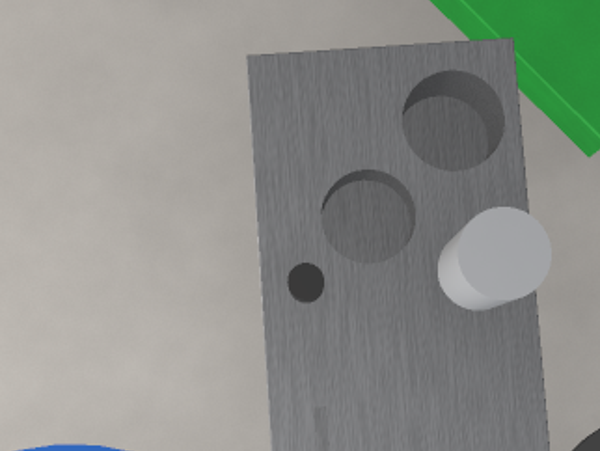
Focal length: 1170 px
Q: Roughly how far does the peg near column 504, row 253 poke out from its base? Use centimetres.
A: 5.9
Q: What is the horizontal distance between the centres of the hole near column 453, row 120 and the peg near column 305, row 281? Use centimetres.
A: 8.1
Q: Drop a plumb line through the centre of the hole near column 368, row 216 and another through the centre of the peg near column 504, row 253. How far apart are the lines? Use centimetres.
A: 4.4
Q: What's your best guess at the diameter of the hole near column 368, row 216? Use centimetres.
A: 3.4
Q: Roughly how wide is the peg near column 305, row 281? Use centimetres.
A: 1.3
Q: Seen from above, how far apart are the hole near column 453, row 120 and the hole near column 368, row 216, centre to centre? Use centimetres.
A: 4.7
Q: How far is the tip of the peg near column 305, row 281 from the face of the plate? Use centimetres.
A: 1.9
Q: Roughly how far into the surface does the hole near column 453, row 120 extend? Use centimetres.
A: 4.0
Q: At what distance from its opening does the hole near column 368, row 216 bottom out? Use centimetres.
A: 2.4
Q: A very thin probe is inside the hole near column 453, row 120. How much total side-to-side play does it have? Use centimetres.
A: 3.8
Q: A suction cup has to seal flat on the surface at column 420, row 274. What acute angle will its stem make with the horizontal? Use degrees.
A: 90
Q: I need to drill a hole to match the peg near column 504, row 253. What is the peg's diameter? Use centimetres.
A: 2.9
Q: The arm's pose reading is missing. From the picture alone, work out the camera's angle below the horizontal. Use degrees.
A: 83
